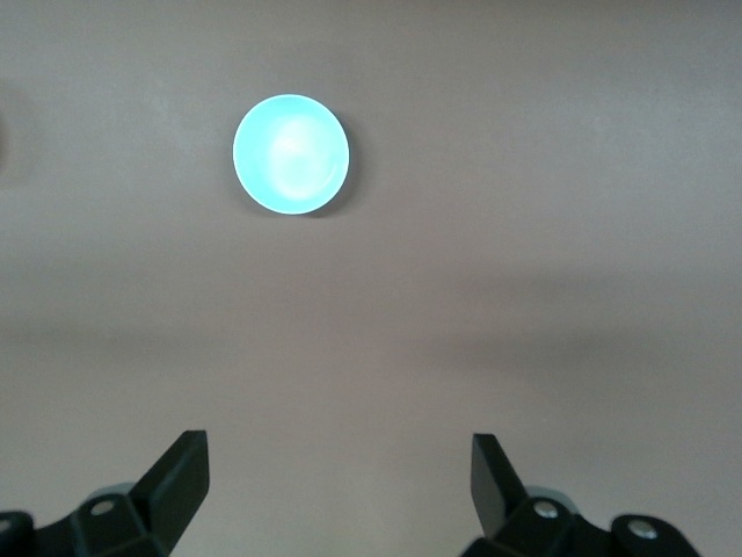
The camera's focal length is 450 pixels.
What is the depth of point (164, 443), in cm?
56.8
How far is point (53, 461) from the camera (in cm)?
57.4
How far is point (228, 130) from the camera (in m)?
0.499
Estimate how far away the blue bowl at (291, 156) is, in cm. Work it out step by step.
Real size ≈ 12.2 cm
Opposite edges: (291, 94), (291, 214)
Size in pixels = 214 − 94 = 120 px
Depth = focal length × real size ÷ size in pixels = 450 × 12.2 ÷ 120 = 45.8 cm
